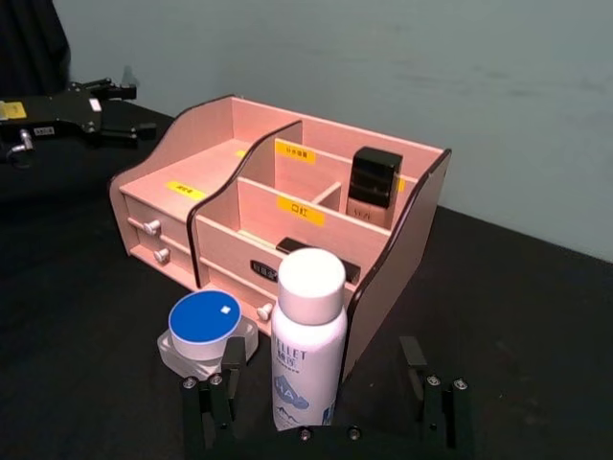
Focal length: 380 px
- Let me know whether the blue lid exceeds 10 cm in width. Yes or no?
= No.
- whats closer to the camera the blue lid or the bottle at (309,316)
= bottle
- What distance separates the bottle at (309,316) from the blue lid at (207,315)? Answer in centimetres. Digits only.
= 11.8
